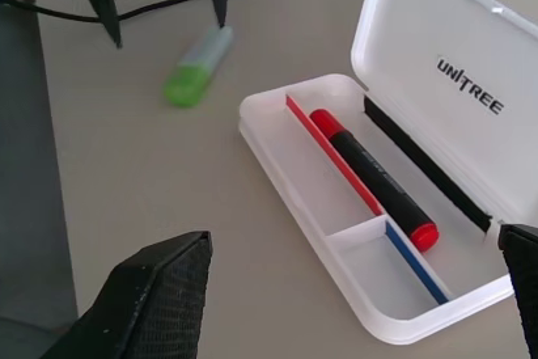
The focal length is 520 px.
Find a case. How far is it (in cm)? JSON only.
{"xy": [530, 127], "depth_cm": 24.4}
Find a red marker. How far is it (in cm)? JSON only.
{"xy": [394, 199], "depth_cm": 27.4}
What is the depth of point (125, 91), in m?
0.387
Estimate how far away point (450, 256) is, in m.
0.268
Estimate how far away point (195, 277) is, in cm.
9.4
